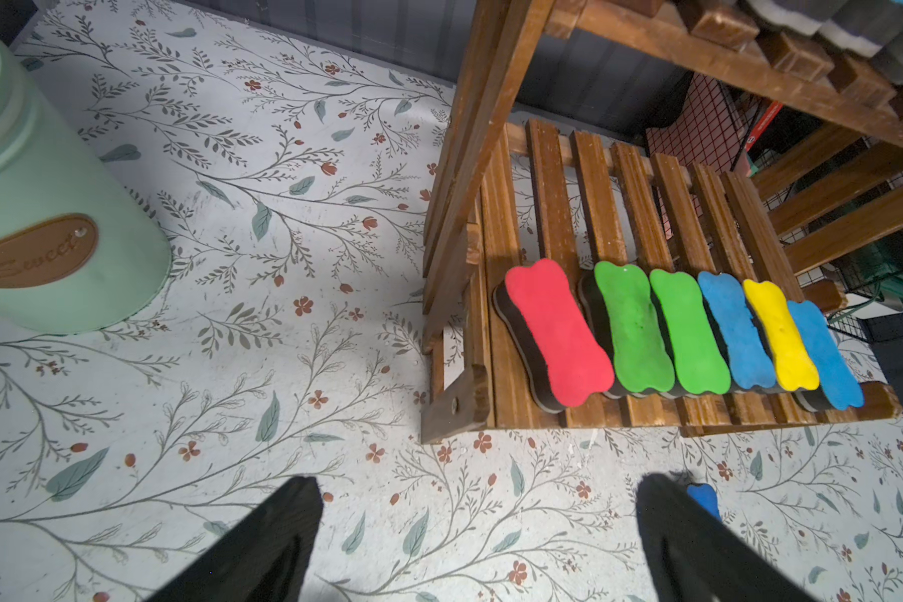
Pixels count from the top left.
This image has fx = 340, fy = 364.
Is the yellow eraser at pixel (x=796, y=370) or the blue eraser at pixel (x=749, y=362) nearer my end effector?
(A) the yellow eraser
(B) the blue eraser
B
Sideways, where's the red eraser at pixel (x=539, y=289) compared to the fingertips?
(A) right: 3.3 cm
(B) left: 3.3 cm
A
Please report the distance between the lens and the red eraser at pixel (x=539, y=289).
(A) 34.1 cm
(B) 17.1 cm
B
